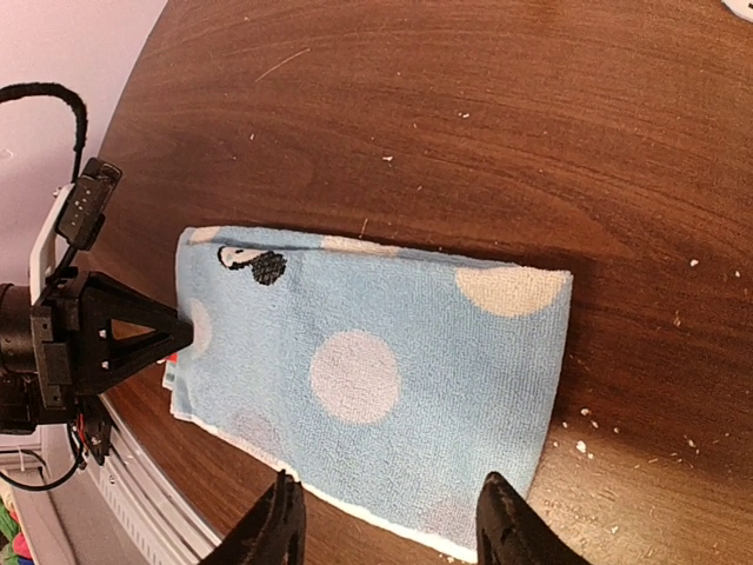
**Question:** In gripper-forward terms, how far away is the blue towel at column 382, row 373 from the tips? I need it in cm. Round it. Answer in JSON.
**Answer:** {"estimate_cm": 8}

